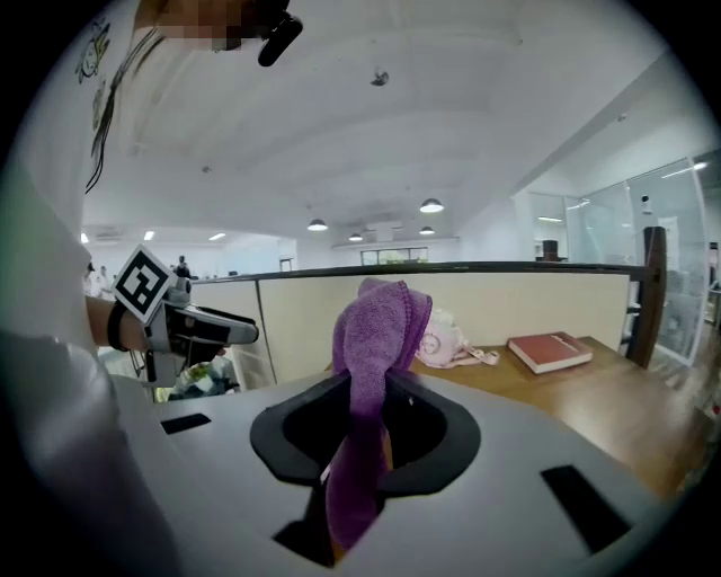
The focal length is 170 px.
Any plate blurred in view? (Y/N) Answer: N
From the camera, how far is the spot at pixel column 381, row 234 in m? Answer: about 6.61 m
